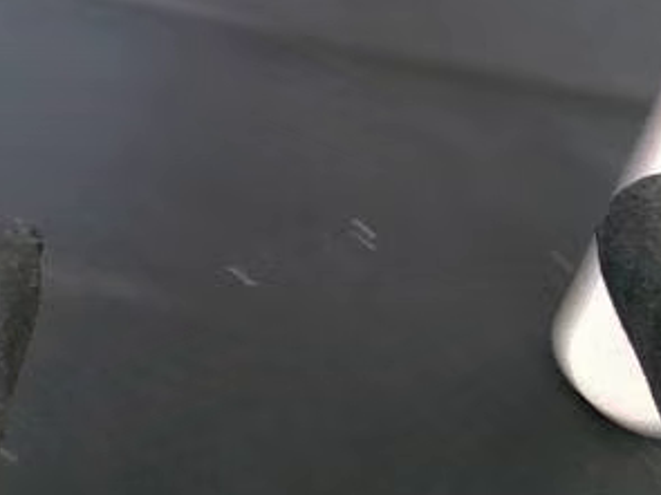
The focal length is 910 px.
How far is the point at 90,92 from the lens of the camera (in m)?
0.263

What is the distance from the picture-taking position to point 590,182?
0.270 m

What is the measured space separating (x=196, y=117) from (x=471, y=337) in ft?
0.329

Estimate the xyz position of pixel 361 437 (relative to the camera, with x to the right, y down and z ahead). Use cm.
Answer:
(0.6, 4.1, 20.5)

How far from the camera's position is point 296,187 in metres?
0.250

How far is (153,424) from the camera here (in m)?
0.197

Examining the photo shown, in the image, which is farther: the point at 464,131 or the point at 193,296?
the point at 464,131

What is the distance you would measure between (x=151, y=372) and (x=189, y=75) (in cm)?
10.7

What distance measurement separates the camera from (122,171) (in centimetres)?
24.4

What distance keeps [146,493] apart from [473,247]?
0.107 meters

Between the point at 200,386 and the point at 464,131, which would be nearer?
the point at 200,386

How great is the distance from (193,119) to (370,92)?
0.057 meters

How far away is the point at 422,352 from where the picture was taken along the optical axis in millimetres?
222

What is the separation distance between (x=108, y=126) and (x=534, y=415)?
0.136 metres

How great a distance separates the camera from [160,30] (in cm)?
28.8

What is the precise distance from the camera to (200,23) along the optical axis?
0.293 m

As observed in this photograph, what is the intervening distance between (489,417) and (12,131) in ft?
0.481

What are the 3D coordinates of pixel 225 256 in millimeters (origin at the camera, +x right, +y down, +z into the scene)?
(-27, 2, 230)

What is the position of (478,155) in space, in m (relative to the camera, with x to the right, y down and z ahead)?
(0.043, -0.028, 0.271)

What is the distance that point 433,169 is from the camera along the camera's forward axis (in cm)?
26.4
